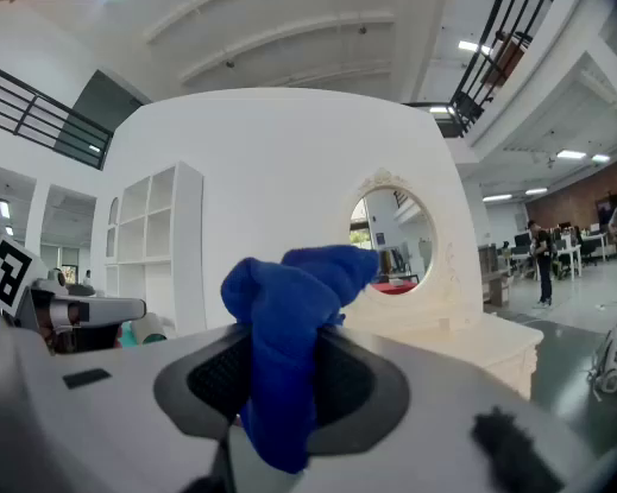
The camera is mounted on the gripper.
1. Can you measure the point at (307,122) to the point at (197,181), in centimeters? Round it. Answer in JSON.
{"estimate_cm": 88}
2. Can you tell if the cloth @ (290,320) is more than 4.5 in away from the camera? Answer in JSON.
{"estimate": false}
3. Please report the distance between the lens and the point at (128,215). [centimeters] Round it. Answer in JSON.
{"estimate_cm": 100}
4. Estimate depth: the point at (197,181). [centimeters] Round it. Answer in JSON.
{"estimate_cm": 108}
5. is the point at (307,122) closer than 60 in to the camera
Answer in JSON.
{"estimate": true}
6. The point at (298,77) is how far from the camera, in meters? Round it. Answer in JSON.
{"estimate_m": 3.32}
